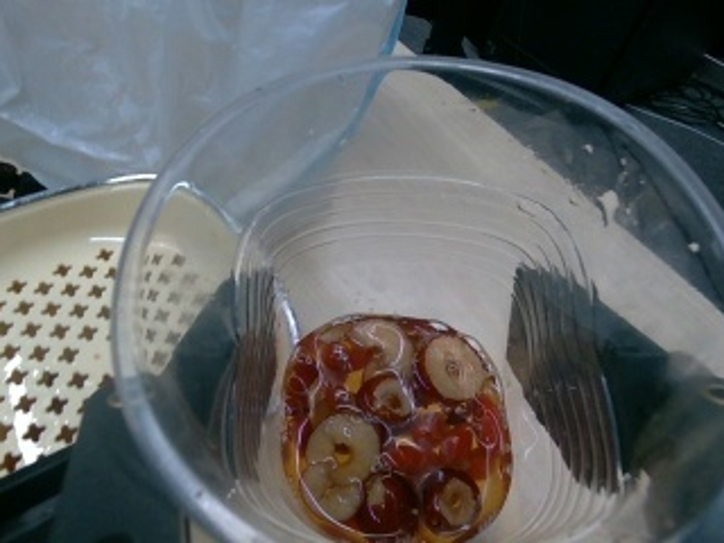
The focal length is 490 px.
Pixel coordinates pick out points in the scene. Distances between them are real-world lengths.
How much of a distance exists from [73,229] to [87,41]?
0.265ft

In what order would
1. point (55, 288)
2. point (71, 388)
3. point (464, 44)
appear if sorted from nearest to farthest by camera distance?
point (71, 388) → point (55, 288) → point (464, 44)

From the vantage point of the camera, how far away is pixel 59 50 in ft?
0.69

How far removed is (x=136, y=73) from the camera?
20.9 centimetres

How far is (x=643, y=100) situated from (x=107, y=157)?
200.2 centimetres

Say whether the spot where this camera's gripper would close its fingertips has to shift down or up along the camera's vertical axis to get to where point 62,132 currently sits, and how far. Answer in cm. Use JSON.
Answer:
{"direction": "up", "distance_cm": 7.5}

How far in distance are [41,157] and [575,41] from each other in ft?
5.48

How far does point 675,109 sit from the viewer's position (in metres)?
1.80

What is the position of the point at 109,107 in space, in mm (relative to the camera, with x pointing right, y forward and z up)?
(-118, 226, 77)

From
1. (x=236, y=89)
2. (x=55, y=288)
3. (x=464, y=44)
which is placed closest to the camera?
(x=55, y=288)

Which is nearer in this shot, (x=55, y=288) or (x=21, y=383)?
(x=21, y=383)

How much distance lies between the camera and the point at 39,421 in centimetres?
17.4

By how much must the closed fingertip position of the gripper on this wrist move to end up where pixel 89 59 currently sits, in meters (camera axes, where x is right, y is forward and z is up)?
(-0.125, 0.098, 0.099)

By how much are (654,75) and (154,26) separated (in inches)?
76.47

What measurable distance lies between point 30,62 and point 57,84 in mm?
13

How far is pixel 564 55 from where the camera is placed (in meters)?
1.59

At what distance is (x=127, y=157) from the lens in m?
0.24

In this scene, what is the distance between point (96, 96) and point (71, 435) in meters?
0.15

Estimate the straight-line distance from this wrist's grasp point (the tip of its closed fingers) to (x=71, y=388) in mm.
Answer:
142

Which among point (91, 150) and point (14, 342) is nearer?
point (14, 342)

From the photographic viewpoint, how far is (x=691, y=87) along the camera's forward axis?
192.0cm

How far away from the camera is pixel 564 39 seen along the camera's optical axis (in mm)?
1563

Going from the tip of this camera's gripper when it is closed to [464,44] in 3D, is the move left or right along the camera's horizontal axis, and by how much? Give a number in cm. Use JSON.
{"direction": "right", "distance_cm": 34.2}

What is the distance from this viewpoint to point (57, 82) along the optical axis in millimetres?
221

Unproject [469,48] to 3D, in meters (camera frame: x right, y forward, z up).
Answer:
(0.371, 1.702, 0.770)

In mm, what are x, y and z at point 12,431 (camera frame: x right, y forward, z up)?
(-125, 171, -57)

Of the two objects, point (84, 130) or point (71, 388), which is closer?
point (71, 388)
